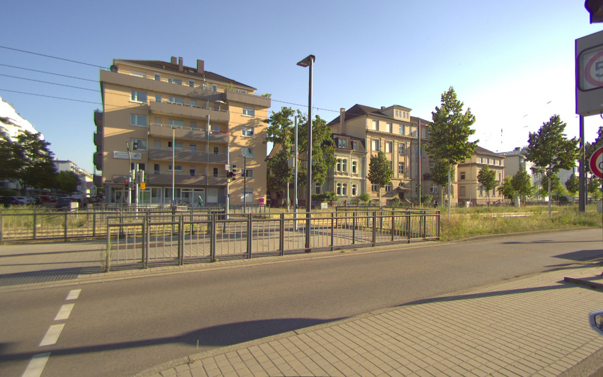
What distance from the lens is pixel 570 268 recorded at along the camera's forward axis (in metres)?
5.60

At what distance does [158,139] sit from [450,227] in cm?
3590

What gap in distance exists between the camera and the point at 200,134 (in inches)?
1549

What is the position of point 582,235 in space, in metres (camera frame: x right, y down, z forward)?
(10.83, 1.67, 12.03)

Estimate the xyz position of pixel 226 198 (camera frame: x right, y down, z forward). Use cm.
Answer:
(-1039, 95, 4142)

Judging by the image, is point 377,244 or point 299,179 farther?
point 299,179

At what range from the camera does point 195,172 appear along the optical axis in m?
40.5

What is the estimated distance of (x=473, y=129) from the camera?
41.4 ft

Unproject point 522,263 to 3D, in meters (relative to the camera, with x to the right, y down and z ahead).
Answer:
(4.90, 1.56, 6.94)

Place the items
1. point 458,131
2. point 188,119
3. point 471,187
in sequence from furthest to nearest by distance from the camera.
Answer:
point 471,187
point 188,119
point 458,131

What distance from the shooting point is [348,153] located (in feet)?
173

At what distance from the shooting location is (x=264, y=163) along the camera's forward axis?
4417cm

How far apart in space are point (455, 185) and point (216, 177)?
62.8 m

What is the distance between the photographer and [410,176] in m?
62.4

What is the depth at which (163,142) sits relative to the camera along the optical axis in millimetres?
38420

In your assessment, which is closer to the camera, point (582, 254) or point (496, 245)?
point (582, 254)

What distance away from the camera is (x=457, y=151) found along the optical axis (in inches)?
509

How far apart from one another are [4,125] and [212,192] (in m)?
74.2

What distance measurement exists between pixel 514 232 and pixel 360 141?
45.1 meters

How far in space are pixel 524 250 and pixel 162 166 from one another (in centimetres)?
3833

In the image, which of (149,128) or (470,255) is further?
(149,128)

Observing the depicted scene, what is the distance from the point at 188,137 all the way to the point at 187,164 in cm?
337

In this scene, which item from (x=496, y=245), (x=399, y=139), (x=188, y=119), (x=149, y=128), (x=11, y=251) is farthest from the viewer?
(x=399, y=139)
